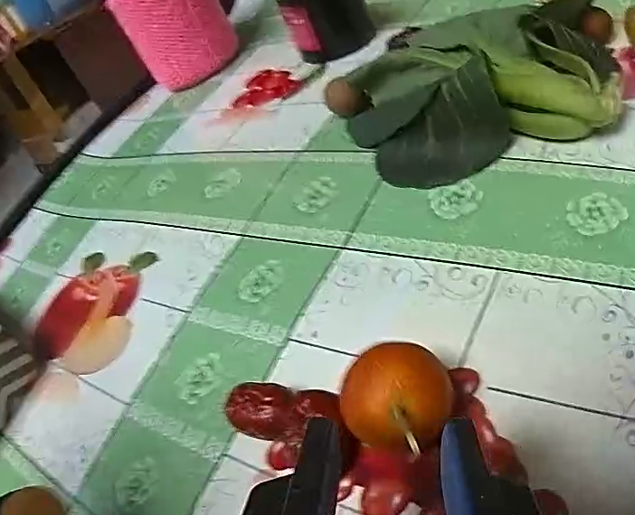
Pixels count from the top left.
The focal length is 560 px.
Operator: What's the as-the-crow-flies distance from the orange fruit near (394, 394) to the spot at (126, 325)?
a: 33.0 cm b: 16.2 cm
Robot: b
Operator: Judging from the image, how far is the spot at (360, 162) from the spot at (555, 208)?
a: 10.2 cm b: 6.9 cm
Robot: a
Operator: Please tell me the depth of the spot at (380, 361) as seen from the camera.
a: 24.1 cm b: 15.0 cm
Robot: b
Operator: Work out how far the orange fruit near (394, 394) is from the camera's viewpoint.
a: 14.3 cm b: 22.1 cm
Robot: a
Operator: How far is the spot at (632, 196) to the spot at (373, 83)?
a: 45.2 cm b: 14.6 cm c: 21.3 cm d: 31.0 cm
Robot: b
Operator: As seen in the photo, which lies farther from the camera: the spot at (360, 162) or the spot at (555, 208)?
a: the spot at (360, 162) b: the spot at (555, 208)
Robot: a
